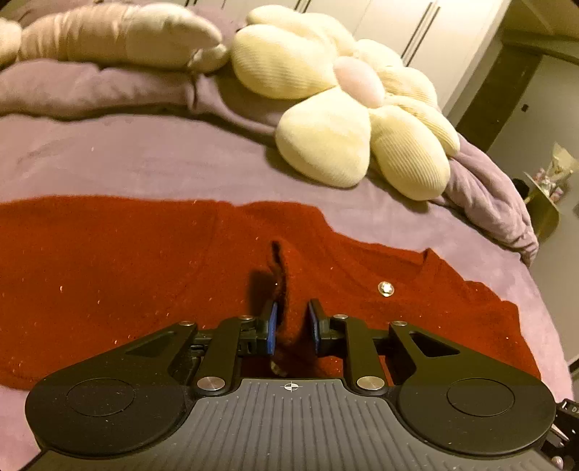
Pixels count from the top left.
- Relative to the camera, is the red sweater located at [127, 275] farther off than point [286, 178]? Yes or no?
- no
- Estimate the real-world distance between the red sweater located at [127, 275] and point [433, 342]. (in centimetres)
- about 19.1 centimetres
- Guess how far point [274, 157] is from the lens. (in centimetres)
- about 40.6 centimetres
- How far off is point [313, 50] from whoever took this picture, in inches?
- about 15.5 inches
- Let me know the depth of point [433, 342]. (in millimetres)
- about 79 millimetres
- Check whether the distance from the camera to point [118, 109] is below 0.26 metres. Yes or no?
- no
